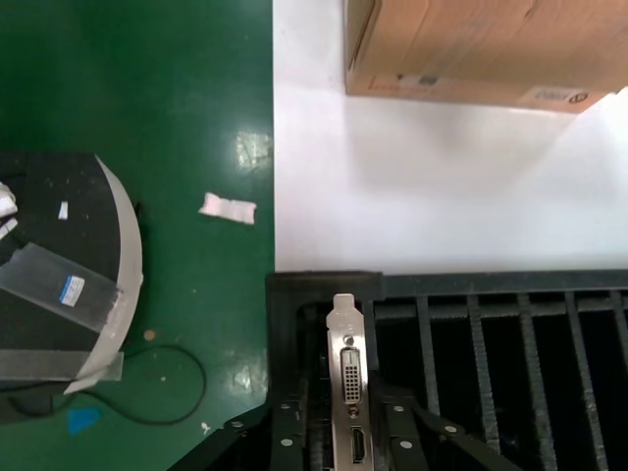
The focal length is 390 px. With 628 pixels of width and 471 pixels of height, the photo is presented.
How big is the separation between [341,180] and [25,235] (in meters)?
0.65

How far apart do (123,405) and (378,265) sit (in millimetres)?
782

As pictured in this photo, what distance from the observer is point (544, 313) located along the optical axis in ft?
0.89

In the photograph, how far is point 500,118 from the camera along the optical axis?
1.510ft

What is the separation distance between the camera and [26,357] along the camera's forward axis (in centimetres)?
67.2

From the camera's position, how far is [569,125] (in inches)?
18.40

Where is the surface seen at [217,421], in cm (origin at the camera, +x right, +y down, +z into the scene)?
(-23.3, 43.3, 90.1)

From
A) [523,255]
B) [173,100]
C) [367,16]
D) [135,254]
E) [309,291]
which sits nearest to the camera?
[309,291]

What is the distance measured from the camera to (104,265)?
0.74 meters

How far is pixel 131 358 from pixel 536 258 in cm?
87.2

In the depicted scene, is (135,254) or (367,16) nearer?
(367,16)

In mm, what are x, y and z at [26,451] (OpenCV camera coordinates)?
(-634, 468, 832)

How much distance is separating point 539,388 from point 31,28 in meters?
1.41

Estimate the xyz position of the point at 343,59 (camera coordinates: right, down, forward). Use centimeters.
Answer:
(3.4, -21.7, 46.5)

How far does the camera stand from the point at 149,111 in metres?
1.04

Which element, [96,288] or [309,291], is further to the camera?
[96,288]

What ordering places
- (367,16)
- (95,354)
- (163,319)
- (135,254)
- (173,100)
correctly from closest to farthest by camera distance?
(367,16), (95,354), (135,254), (163,319), (173,100)

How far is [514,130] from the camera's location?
0.46m

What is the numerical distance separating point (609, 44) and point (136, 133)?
3.325 ft

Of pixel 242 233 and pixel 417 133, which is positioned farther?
pixel 242 233

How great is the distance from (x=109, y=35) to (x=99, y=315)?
82.7cm

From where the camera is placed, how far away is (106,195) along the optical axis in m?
0.77

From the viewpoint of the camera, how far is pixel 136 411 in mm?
881
